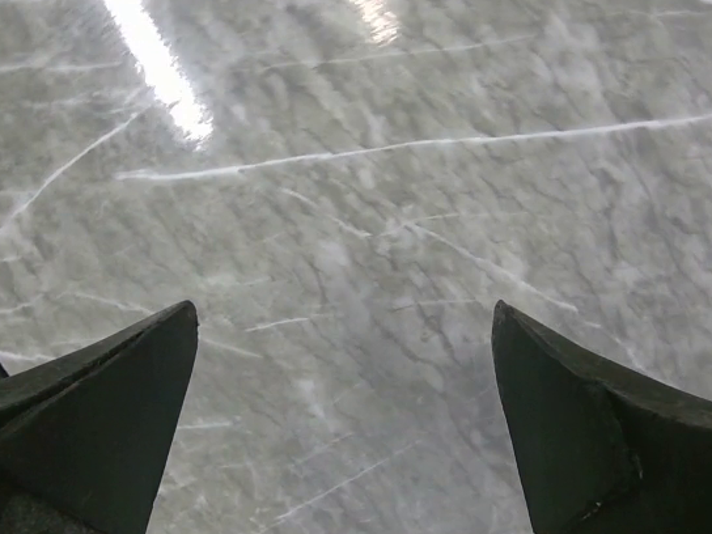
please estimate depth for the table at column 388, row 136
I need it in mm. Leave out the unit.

229

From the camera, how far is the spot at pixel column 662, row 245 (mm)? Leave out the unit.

238

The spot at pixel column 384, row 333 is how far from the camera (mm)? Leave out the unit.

250

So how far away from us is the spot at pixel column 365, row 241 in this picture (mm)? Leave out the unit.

240

